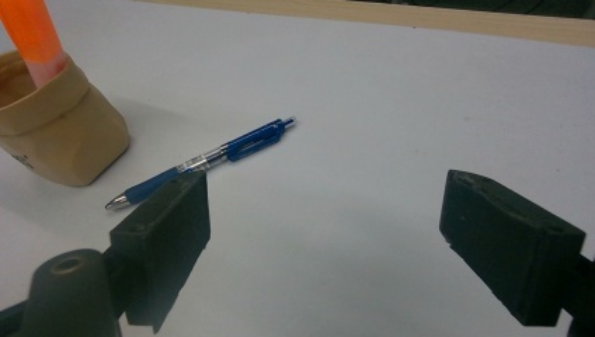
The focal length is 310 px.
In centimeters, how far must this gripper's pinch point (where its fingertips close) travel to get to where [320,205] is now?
8.6

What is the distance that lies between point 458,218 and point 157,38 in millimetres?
387

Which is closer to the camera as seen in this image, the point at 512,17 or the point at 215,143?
the point at 215,143

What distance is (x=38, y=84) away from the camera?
0.186 metres

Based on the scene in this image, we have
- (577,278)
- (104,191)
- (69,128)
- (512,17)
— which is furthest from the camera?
(512,17)

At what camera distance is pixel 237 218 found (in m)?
0.198

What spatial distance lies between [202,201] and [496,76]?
0.875 ft

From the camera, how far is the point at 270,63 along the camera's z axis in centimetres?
30.1

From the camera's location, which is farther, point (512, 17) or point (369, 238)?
point (512, 17)

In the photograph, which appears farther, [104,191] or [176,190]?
[104,191]

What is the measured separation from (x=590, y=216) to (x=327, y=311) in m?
0.158

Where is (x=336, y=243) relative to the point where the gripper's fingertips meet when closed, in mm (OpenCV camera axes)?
(14, 38, 68)

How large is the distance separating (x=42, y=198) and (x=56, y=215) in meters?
0.025

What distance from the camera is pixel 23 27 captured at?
164 millimetres

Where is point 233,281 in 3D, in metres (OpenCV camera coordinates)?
(-0.036, 0.065, 0.173)

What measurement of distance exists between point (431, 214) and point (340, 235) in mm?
57

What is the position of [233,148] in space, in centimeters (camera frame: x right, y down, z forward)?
(-4.6, -1.4, 22.4)

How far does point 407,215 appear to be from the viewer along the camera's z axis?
0.185m

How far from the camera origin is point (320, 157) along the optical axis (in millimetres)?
221

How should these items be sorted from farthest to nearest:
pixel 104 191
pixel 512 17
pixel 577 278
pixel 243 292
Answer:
pixel 512 17
pixel 104 191
pixel 243 292
pixel 577 278

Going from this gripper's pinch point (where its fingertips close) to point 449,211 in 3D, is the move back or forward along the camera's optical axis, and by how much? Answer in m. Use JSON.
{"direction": "back", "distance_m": 0.020}

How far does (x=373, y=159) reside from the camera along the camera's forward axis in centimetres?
21.4

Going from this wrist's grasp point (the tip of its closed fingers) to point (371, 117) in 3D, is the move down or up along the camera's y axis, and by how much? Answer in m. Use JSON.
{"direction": "up", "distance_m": 0.046}

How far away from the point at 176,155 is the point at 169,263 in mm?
181

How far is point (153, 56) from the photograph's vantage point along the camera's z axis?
0.339 metres

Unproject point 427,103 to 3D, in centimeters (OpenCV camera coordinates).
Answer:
(10.4, -5.1, 24.2)

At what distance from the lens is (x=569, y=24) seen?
1.034 feet
